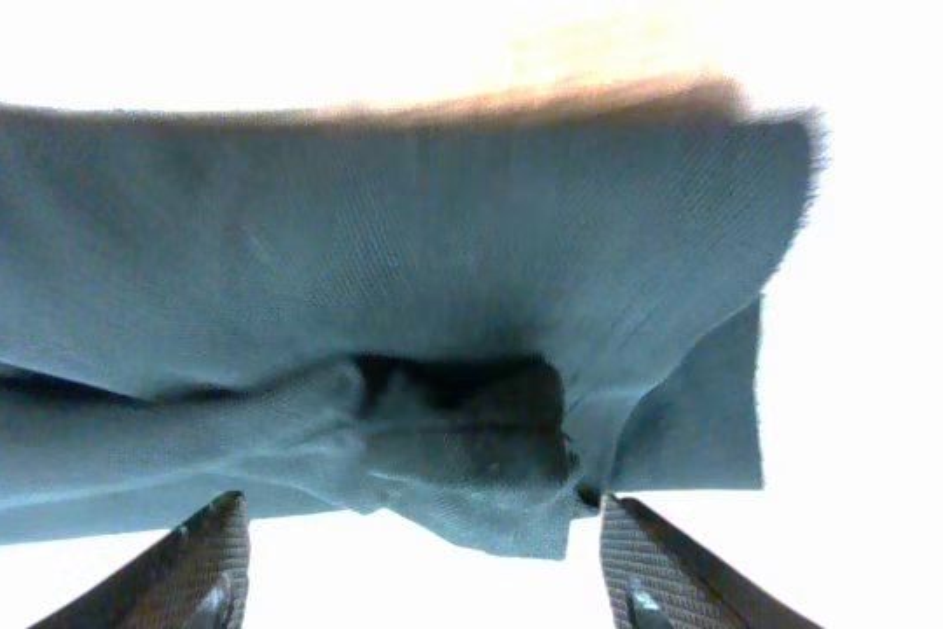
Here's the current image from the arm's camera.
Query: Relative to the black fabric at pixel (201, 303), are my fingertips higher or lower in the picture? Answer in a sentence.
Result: The fingertips are lower in the picture.
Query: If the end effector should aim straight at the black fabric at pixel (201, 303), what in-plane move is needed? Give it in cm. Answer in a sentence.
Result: In the wrist camera view, aligning the jaws with the black fabric at pixel (201, 303) takes a move of 4.1 centimetres to the left and 3.2 centimetres up.
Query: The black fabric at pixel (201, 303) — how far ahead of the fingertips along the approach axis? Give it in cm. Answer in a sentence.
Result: The fingertips would draw even with the black fabric at pixel (201, 303) after a forward move of 1.8 centimetres.
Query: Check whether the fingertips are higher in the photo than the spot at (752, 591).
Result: Yes.
